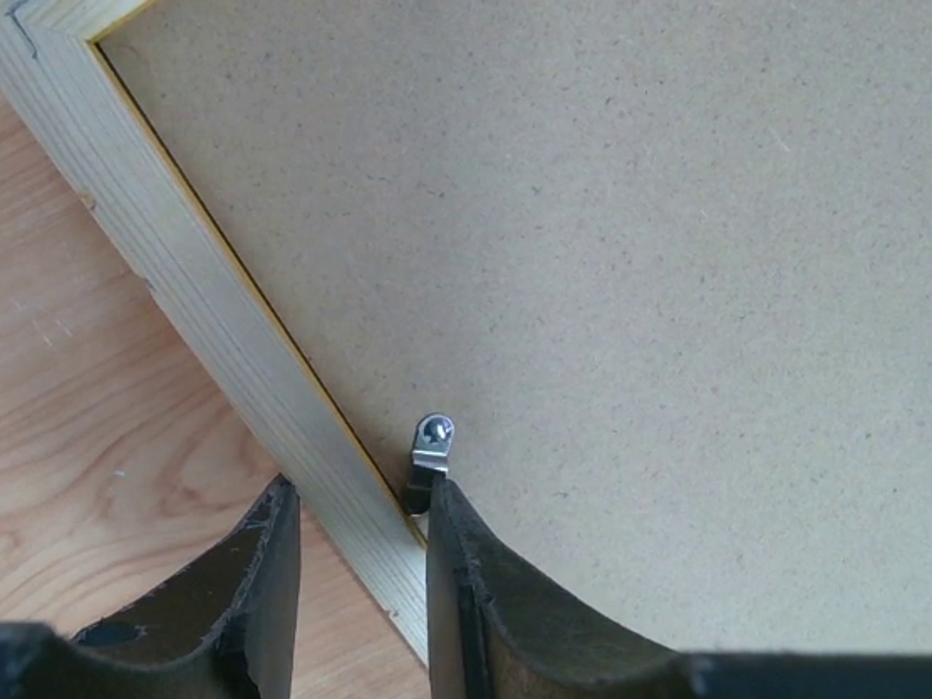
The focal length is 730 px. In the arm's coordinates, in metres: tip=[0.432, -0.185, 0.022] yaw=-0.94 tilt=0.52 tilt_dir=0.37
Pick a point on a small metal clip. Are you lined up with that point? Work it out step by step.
Small metal clip: pixel (434, 426)
Where the gripper would land: (358, 470)
Gap right in the picture ≈ 0.016 m
Gap up in the picture ≈ 0.009 m
Picture right, in the arm's axes = (cos(yaw), sin(yaw)) = (cos(-0.94), sin(-0.94)) = (0.590, -0.808)
Picture up, in the arm's axes = (-sin(yaw), cos(yaw)) = (0.808, 0.590)
Move = gap right * picture right + gap up * picture up = 0.016 * (0.590, -0.808) + 0.009 * (0.808, 0.590) = (0.017, -0.008) m
Target = tip + move = (0.432, -0.185) + (0.017, -0.008) = (0.449, -0.193) m
Length of the move = sqrt(0.017^2 + (-0.008)^2) = 0.019 m
Lined up (within 0.02 m)? 0.019 < 0.02, so yes
